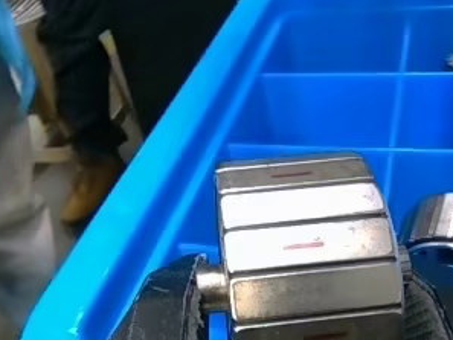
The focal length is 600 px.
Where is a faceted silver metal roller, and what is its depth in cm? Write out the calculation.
Location: (307, 282)
Endpoints: (202, 291), (403, 273)
Apparent size = √((403 − 202)² + (291 − 273)²) = 202 px
True size ≈ 2.8 cm
Depth = focal length × true size / apparent size = 600 × 2.8 / 202 = 8.3 cm
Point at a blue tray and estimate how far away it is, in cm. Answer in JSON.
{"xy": [377, 87], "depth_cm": 20.7}
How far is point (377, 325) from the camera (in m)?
0.083
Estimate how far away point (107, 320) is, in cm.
12.8
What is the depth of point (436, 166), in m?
0.182
